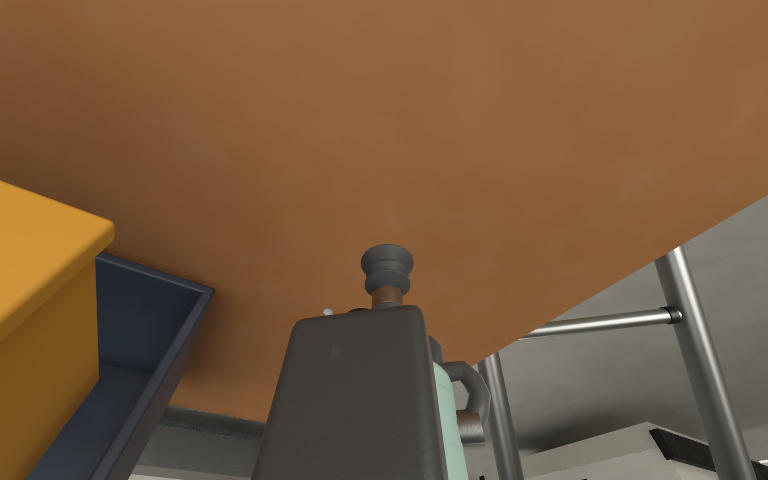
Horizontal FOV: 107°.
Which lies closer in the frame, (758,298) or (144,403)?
(144,403)

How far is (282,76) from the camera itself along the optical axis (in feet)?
0.474

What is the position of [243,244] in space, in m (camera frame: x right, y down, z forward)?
(-0.106, 0.003, 0.217)

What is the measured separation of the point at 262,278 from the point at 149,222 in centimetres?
8.7

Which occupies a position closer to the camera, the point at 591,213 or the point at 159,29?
the point at 159,29

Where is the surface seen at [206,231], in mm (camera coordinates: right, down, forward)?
(-129, -6, 209)

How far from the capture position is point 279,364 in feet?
1.115

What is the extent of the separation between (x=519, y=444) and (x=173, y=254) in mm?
3848

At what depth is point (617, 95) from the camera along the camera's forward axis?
15.0cm

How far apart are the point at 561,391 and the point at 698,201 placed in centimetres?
253.8

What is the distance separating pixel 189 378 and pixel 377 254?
379 millimetres

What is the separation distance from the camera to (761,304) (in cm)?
146.8

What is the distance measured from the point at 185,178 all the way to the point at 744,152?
340mm

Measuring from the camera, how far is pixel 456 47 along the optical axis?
137 millimetres

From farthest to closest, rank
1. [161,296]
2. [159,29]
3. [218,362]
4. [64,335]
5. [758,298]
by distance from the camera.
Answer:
[758,298]
[218,362]
[161,296]
[159,29]
[64,335]

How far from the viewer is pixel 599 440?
211.4 centimetres

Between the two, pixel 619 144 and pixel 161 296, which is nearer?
pixel 619 144

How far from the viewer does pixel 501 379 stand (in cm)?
63.6

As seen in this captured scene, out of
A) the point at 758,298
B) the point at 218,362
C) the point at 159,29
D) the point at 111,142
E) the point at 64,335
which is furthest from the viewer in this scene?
the point at 758,298

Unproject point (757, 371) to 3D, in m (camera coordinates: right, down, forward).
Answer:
(2.530, 0.891, 1.945)

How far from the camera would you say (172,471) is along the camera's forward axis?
12.343 ft

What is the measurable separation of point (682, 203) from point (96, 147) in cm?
37.2

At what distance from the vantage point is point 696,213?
19.9 cm
